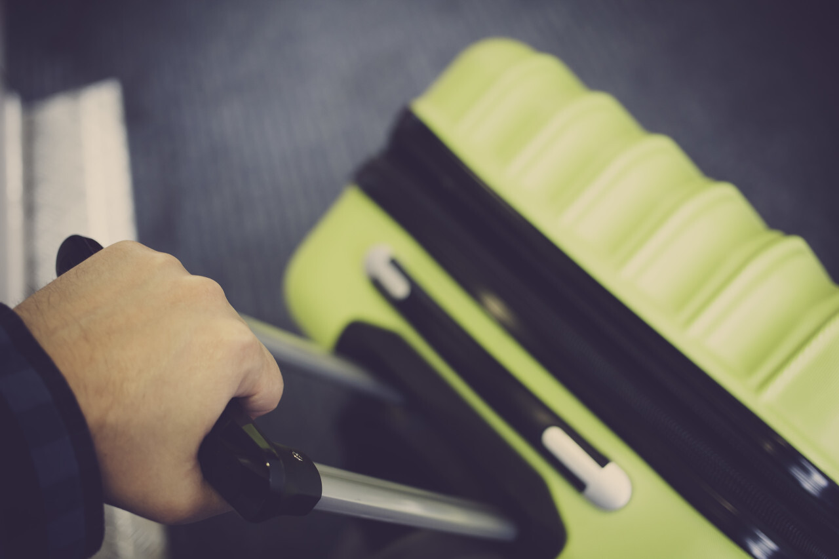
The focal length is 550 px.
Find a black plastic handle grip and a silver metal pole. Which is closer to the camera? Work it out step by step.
Black plastic handle grip: at (236, 447), depth ~ 23.3 cm
Silver metal pole: at (409, 506), depth ~ 31.1 cm
Depths: 23.3 < 31.1
Closer to the camera: black plastic handle grip
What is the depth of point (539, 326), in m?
0.388
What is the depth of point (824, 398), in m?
0.335
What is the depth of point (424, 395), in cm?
39.7
